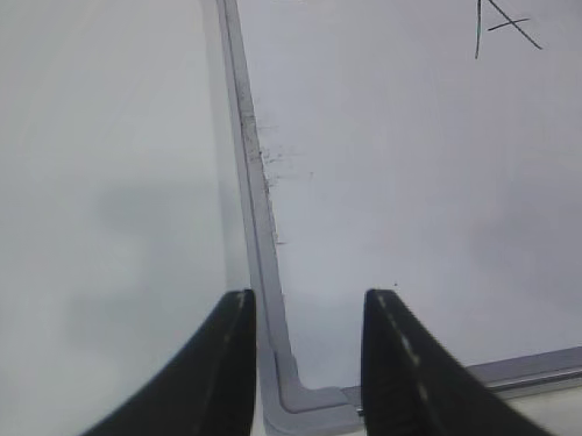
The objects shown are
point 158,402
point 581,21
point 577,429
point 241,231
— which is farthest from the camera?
point 581,21

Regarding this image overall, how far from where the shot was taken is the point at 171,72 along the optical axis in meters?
0.475

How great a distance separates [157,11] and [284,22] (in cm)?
12.6

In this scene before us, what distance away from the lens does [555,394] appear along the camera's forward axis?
299mm

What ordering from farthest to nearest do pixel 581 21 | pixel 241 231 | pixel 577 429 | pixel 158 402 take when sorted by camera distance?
pixel 581 21, pixel 241 231, pixel 577 429, pixel 158 402

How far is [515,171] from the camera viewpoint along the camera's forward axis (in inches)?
14.80

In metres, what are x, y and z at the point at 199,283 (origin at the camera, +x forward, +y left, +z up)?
(0.354, 0.056, -0.040)

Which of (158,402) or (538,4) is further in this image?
(538,4)

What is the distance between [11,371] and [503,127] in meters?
0.347

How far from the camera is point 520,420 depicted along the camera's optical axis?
0.245 feet

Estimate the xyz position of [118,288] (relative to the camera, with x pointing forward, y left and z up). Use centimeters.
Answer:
(35.7, 10.6, -4.3)

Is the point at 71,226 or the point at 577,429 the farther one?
the point at 71,226

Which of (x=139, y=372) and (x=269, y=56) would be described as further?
(x=269, y=56)

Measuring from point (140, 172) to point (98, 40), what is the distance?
0.172m

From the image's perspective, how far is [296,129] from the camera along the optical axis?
1.362ft

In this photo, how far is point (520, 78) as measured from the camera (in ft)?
1.399

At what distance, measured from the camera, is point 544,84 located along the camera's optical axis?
421mm

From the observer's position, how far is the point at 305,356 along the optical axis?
0.315 meters

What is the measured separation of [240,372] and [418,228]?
273 millimetres

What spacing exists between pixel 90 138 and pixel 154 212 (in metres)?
0.094

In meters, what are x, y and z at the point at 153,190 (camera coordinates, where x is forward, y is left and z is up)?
(0.402, 0.096, 0.020)

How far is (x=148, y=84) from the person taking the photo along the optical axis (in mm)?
468

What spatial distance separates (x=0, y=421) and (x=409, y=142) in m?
0.298
